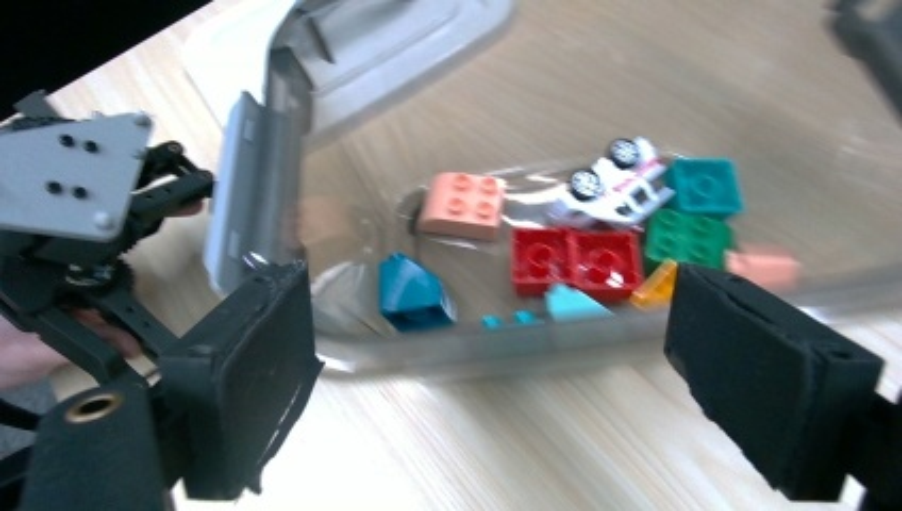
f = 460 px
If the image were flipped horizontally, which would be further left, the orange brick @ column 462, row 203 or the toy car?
the toy car
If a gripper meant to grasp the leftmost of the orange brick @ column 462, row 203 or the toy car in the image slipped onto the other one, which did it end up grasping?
the toy car
